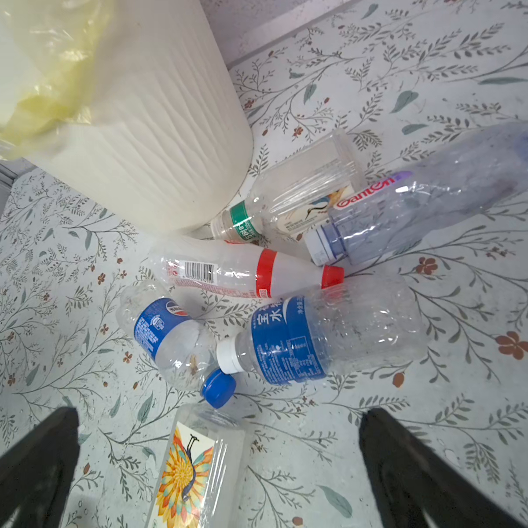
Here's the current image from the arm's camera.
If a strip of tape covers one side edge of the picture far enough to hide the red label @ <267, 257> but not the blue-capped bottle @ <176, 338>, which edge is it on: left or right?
right

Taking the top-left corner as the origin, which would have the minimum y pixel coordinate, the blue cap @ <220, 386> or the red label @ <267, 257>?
the red label

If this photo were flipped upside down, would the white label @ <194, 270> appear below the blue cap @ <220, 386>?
yes

